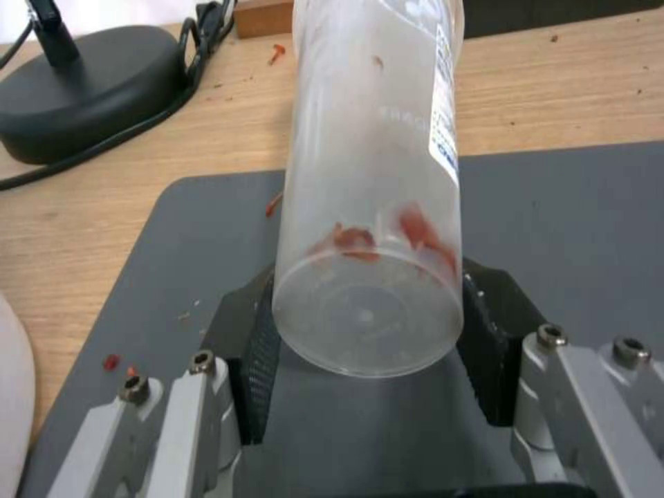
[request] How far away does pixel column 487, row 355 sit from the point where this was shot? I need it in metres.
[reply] 0.087 m
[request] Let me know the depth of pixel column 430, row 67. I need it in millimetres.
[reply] 107 mm
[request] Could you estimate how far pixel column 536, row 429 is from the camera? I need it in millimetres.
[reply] 77 mm
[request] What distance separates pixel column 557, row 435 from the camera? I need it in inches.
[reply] 2.7 in
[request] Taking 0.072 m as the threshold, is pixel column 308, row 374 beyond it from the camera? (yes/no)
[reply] Yes
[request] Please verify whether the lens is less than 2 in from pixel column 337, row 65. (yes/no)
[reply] No
